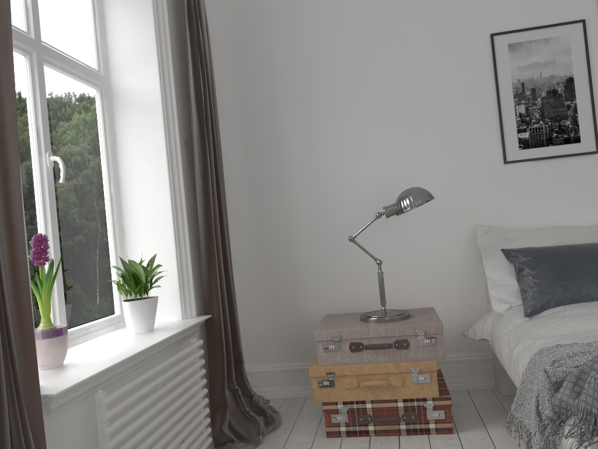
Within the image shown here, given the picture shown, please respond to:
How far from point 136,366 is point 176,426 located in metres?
0.32

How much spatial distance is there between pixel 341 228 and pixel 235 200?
74 centimetres

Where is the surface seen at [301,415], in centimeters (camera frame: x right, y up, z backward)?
(2, -112, -304)

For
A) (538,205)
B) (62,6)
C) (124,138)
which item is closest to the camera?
(62,6)

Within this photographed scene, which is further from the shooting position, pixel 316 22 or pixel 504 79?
pixel 316 22

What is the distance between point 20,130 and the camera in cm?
209

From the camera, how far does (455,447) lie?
2.41 metres

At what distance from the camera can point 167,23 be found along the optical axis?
2.77m

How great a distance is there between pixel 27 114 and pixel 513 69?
2699 mm

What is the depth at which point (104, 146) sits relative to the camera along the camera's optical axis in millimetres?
2684

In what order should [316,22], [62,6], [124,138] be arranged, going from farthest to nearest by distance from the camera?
[316,22] > [124,138] > [62,6]

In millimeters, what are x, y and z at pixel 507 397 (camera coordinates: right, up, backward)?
(1209, -1002, -3008)

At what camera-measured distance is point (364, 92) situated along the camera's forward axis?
3.34 metres

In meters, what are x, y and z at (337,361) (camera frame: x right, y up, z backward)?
(0.20, -0.70, -2.66)

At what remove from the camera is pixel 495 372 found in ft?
10.3

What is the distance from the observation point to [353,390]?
8.68 feet

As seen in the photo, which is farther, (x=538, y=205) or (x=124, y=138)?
(x=538, y=205)

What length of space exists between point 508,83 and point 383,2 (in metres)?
0.95

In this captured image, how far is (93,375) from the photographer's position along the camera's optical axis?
1.65 meters

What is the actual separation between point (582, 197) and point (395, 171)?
1121 mm

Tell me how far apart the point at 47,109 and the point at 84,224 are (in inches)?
21.5

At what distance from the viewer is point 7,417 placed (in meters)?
1.28
